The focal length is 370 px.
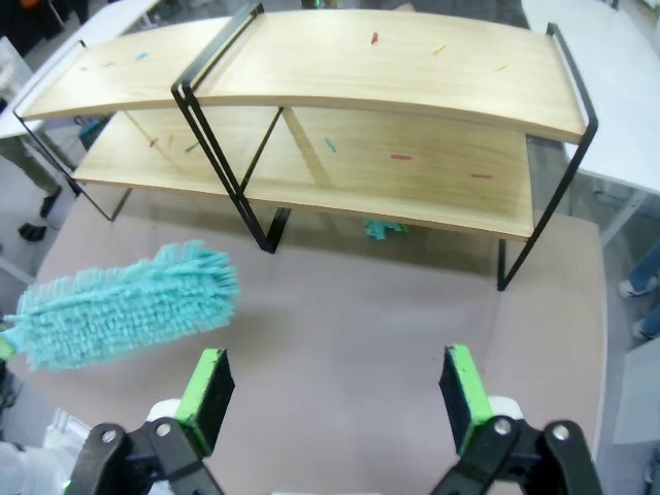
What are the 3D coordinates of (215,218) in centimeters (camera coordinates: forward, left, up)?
(69.6, 23.2, 7.0)

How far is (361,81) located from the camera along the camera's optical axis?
32.0cm

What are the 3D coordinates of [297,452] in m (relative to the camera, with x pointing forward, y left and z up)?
(0.477, 0.053, -0.279)

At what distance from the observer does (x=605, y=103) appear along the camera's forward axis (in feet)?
2.45

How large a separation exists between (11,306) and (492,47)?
2.09 meters

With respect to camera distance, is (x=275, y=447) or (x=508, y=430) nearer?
(x=508, y=430)

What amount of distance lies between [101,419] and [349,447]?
42.8 centimetres

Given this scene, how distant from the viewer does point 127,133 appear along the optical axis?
0.63 m

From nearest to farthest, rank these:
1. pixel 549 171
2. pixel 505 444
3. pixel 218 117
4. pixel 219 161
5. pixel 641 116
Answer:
pixel 505 444
pixel 219 161
pixel 218 117
pixel 641 116
pixel 549 171

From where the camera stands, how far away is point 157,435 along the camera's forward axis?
3.19 inches

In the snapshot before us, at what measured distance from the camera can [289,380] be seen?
53.1 centimetres

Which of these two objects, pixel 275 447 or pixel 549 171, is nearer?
pixel 275 447

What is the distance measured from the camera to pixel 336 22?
38.6cm

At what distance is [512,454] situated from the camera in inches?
3.14

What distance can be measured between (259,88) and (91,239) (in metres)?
0.62

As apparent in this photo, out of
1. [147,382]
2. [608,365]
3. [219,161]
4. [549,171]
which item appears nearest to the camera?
[219,161]

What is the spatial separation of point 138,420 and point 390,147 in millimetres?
585

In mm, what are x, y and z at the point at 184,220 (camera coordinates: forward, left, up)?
(704, 301, 69)

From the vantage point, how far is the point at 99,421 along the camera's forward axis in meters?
0.52

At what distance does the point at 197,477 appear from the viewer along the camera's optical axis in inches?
2.77

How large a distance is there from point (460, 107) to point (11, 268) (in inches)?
69.19

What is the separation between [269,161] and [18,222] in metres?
2.06

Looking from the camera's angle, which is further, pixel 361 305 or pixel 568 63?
pixel 361 305
